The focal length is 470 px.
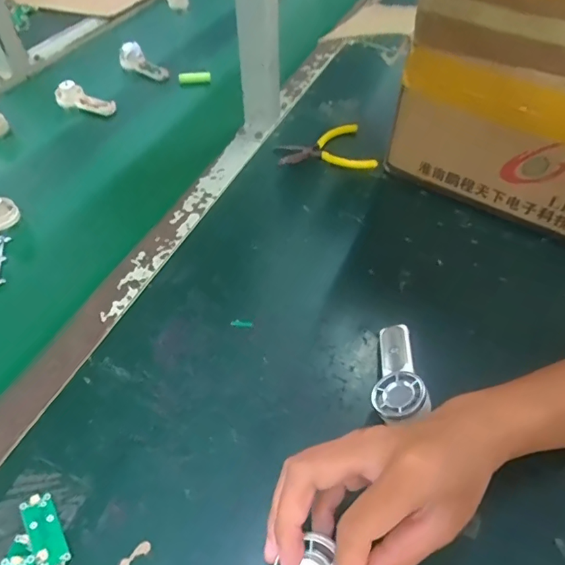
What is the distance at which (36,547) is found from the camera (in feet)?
0.986

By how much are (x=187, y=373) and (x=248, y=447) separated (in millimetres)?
81

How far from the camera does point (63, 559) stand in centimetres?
30.0

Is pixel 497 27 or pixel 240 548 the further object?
pixel 497 27

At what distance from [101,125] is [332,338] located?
0.486 metres

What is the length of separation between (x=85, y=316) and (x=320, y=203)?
10.89 inches

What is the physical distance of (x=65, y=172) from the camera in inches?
26.96

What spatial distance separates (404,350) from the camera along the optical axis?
39.2 cm

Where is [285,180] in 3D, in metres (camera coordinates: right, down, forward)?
(0.004, -0.121, 0.564)

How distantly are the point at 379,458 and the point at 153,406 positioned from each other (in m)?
0.199

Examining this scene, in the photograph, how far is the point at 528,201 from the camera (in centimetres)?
48.8

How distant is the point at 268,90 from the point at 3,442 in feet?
1.570

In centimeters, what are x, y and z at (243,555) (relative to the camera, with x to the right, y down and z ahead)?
(-2.5, 17.7, 30.7)

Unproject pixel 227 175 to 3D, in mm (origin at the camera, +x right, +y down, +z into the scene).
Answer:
(-66, -129, 572)

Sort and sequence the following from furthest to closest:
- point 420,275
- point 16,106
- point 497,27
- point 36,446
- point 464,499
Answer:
point 16,106 > point 420,275 > point 497,27 > point 36,446 > point 464,499

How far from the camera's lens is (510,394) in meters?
0.315

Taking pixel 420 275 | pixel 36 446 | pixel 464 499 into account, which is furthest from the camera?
pixel 420 275

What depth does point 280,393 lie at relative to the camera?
387 mm

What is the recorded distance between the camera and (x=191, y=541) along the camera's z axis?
0.312 m

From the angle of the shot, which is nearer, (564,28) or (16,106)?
(564,28)

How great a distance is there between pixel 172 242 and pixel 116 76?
0.426m

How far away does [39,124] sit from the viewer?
674mm
